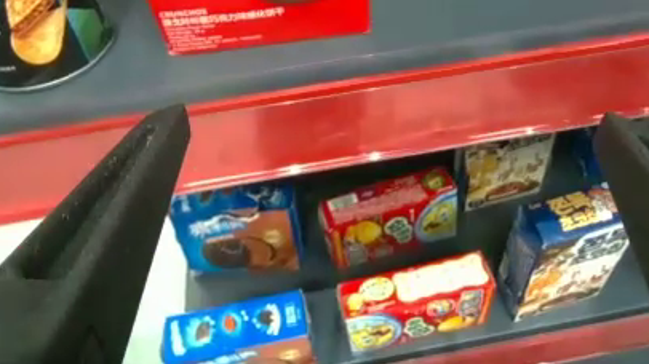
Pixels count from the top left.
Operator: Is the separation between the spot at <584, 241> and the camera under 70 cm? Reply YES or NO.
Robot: YES
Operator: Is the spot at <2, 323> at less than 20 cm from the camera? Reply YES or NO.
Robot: YES
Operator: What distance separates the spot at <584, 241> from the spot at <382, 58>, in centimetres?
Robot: approx. 32.8 cm
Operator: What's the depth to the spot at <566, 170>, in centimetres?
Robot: approx. 67.1 cm
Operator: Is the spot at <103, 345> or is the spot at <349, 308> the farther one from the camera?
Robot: the spot at <349, 308>
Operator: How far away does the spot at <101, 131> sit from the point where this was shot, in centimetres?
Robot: approx. 22.7 cm
